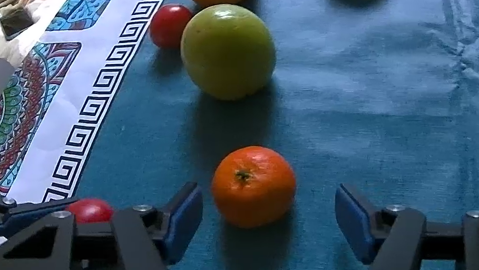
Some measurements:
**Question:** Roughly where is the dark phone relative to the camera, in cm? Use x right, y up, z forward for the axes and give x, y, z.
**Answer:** -59.1, 18.8, 73.1

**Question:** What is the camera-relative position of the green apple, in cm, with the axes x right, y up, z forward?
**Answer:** -1.9, 2.7, 19.6

